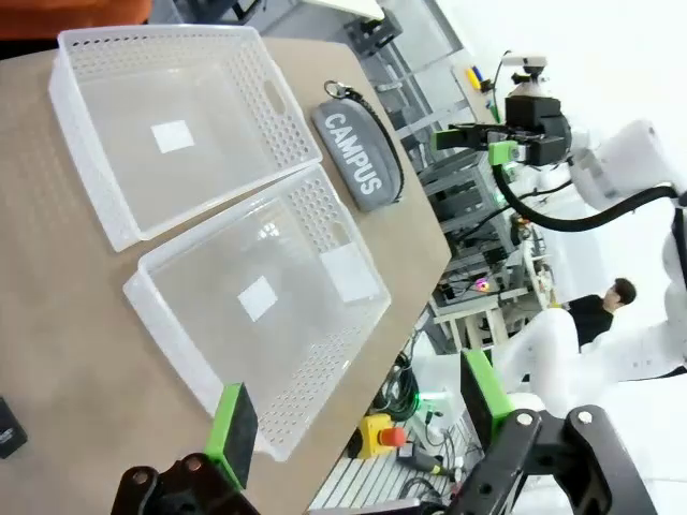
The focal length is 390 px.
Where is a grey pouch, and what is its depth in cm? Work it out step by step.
Position in the image: (359, 144)
Opposite edges: (326, 82), (390, 203)
Span in the image = √((390 − 326)² + (203 − 82)²) = 137 px
Actual span ≈ 23.3 cm
Distance = focal length × actual span ÷ span in the image = 390 × 23.3 ÷ 137 = 66.3 cm
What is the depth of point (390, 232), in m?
0.74
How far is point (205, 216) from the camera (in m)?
0.41
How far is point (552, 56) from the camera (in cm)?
278.9
